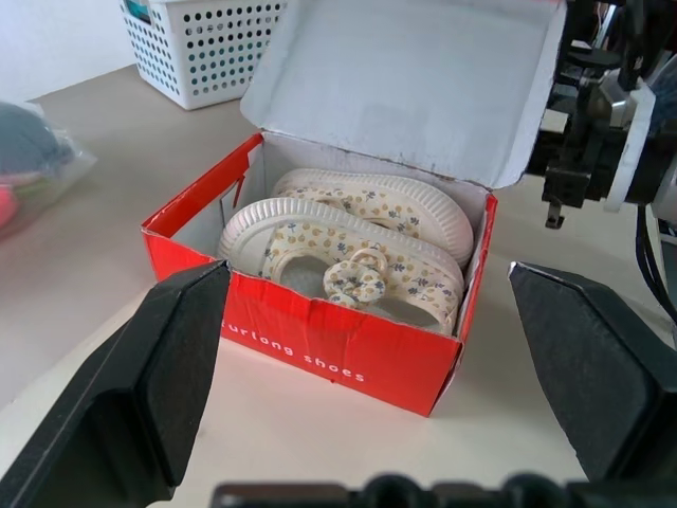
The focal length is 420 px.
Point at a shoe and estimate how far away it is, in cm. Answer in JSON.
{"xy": [405, 205], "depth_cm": 28.6}
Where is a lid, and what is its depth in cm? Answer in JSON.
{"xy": [398, 92], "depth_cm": 31.4}
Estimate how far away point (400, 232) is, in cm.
28.7
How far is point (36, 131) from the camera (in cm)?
33.2
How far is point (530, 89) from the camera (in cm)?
28.4
